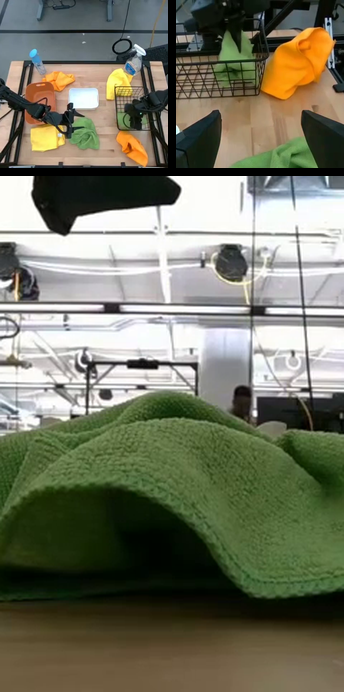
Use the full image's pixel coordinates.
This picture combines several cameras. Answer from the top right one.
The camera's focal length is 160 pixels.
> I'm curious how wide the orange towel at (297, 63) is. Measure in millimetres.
128
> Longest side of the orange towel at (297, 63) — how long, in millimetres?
190
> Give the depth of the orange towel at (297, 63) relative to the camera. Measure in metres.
0.363
